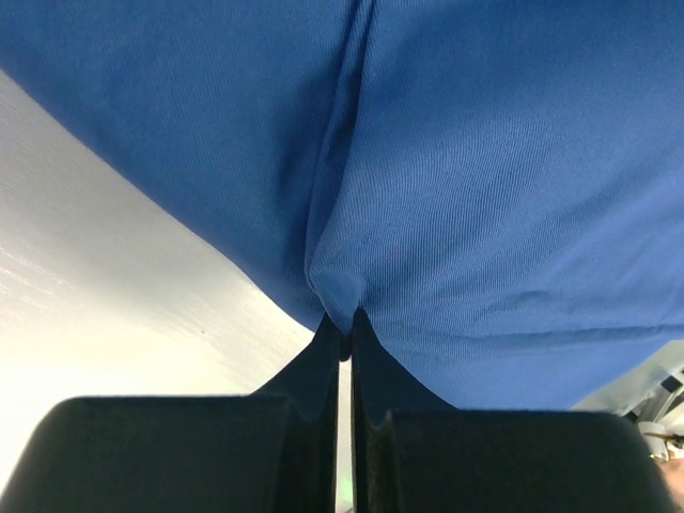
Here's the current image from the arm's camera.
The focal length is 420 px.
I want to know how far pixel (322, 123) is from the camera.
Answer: 13 cm
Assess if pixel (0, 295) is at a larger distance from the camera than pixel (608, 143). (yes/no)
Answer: No
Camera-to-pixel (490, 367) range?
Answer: 22 cm
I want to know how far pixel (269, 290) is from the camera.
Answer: 16 cm
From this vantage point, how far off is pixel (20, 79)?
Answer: 10 cm
